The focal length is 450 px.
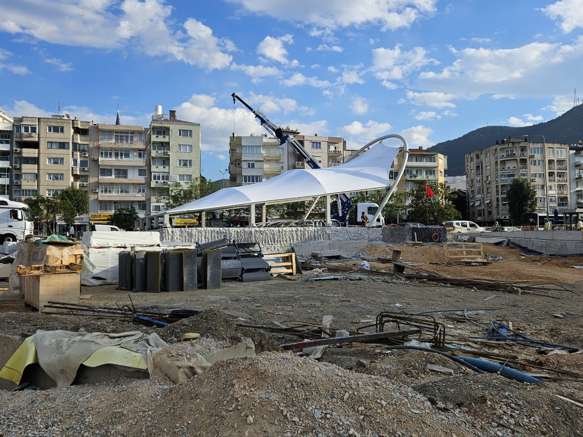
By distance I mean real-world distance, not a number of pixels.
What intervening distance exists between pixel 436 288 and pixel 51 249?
10.6 meters

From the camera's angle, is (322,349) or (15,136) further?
(15,136)

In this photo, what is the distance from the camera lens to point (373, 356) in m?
5.51

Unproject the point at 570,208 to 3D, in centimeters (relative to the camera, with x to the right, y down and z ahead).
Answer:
(4761, -172, 7823)

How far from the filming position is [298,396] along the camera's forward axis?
336 centimetres

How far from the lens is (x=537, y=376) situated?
470 centimetres

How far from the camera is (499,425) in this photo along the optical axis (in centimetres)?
345

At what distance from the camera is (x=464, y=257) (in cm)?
2143

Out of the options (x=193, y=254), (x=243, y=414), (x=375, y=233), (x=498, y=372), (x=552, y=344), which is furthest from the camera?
(x=375, y=233)

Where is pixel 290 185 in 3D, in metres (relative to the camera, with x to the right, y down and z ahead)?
(-0.09, -2.67, 36.72)

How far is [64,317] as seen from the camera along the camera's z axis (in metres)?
7.81

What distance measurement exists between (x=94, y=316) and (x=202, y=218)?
25451 mm

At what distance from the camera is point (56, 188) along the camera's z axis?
62954 millimetres

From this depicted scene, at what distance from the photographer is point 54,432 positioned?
3547mm

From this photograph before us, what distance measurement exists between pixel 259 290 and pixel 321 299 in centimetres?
249

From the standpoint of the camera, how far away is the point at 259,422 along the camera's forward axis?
310cm

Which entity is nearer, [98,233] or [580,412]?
[580,412]

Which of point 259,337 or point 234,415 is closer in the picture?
point 234,415

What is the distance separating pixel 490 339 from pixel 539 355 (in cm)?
75

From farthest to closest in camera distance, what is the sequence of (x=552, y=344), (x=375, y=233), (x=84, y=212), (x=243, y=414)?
(x=84, y=212) → (x=375, y=233) → (x=552, y=344) → (x=243, y=414)

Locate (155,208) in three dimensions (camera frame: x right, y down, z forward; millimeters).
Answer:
(-19771, -1386, 65668)

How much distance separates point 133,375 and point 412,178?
260ft

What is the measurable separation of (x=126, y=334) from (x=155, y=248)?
10.0m
